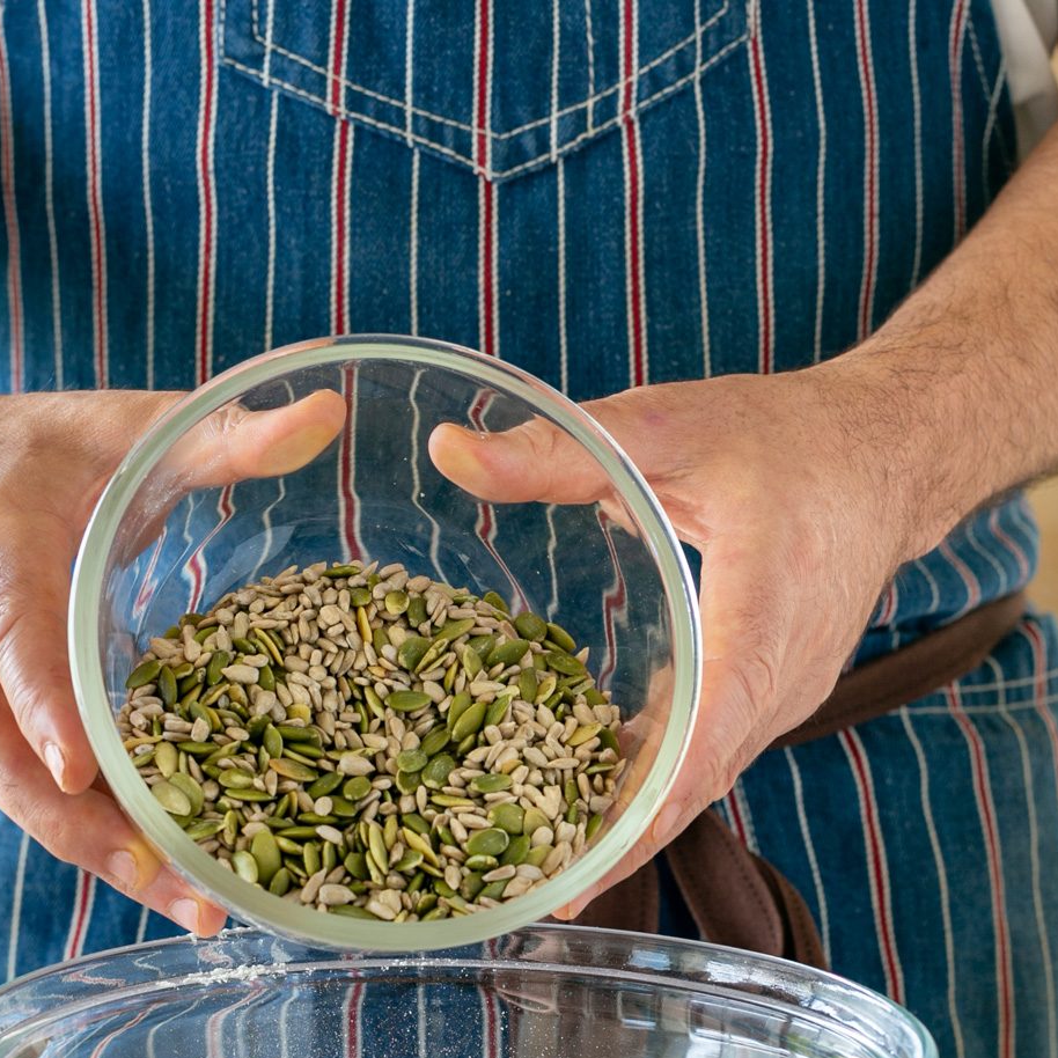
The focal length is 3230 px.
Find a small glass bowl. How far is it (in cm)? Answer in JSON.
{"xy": [382, 524], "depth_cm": 87.8}
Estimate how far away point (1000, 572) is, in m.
1.169
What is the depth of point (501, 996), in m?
0.949
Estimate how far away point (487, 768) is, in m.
0.854
